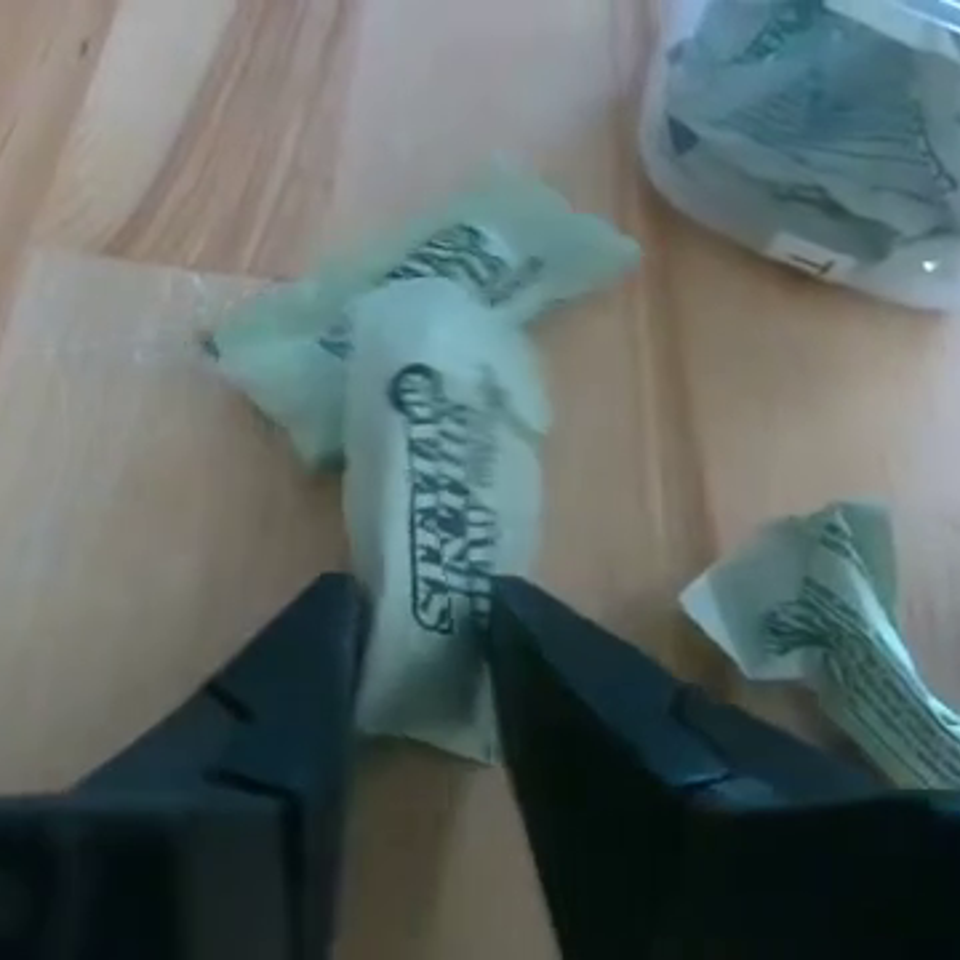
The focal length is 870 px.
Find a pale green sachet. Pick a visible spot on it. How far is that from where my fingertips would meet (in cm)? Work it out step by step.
Where the fingertips would meet: pixel (439, 623), depth ≈ 10.9 cm
Pale green sachet: pixel (449, 414), depth ≈ 10.1 cm
Ahead = object depth - fingertip depth = 10.1 - 10.9 = -0.8 cm
Right of the fingertips ≈ 0.0 cm
Down from the fingertips ≈ -2.6 cm
Straight-line distance = √(ahead² + right² + down²) = √((-0.8)² + 0.0² + (-2.6)²) = 2.7 cm
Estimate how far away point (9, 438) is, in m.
0.11
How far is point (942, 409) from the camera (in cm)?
12.5
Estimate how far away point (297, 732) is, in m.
0.07
